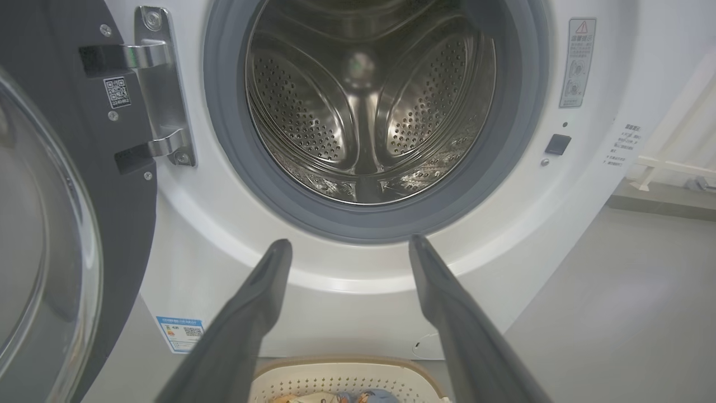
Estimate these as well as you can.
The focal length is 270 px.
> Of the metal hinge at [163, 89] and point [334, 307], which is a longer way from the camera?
point [334, 307]
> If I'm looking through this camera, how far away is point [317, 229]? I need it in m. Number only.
0.350
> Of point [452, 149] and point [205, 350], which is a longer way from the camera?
point [452, 149]
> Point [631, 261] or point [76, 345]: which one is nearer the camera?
point [76, 345]
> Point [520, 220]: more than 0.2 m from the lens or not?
Yes
